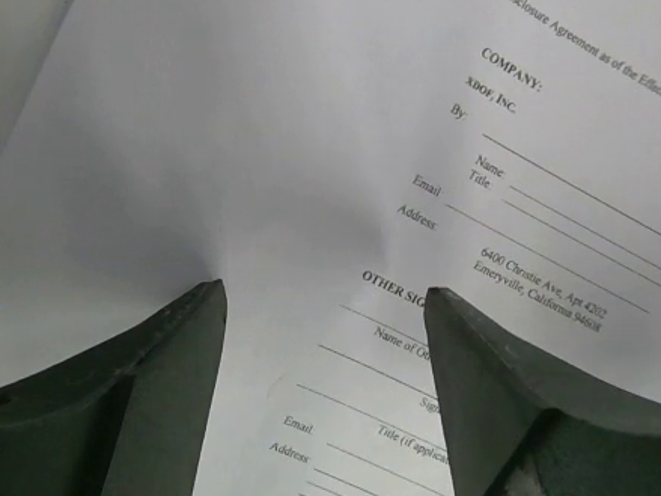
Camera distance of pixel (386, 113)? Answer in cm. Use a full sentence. In this image, the depth of pixel (386, 113) is roughly 15.9 cm.
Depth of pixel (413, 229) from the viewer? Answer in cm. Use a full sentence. In camera coordinates, pixel (413, 229) has a depth of 17.2 cm.
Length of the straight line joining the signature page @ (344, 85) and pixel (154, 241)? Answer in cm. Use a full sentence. In the real scene, the signature page @ (344, 85) and pixel (154, 241) are separated by 6.1 cm, point to point.
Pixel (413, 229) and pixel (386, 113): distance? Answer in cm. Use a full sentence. Taking depth into account, pixel (413, 229) and pixel (386, 113) are 3.5 cm apart.
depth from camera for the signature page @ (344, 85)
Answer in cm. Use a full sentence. The camera sees the signature page @ (344, 85) at a depth of 14.8 cm.
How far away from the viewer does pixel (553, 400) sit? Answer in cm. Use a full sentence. From the lens, pixel (553, 400) is about 8.0 cm away.
